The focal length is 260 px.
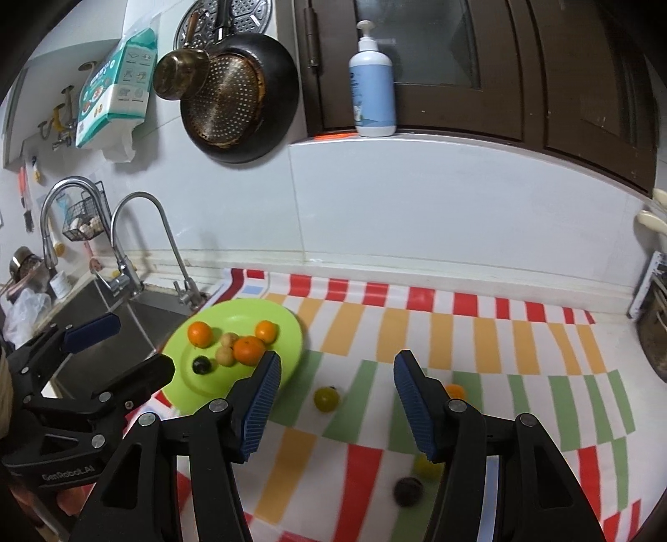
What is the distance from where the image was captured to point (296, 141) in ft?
1.162

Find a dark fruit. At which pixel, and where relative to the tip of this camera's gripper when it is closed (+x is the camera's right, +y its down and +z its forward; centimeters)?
[407, 491], offset (5.9, 13.7, 3.1)

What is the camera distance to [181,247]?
1.742 ft

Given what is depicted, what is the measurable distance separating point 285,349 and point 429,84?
0.453 metres

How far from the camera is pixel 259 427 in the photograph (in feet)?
0.256

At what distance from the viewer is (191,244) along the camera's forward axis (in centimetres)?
51.5

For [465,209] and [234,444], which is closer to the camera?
[234,444]

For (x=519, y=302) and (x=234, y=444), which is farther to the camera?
(x=519, y=302)

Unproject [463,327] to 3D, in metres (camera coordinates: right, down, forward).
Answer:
(0.185, 0.060, 0.343)

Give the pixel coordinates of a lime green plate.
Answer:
[288, 329]

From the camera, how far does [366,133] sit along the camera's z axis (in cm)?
31.7

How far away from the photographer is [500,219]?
31.5 cm

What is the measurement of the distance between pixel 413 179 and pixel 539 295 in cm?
29.1

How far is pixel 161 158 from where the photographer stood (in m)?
0.397

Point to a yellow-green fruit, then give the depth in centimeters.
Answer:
(325, 398), 25.4 centimeters

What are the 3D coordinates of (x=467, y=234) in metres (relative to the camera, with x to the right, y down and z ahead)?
(0.196, -0.078, 0.346)

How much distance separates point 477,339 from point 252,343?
30.6 centimetres

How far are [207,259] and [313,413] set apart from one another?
1.351 feet

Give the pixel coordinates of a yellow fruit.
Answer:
(426, 466)

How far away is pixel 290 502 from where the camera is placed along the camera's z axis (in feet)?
0.572

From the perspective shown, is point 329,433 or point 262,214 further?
point 262,214
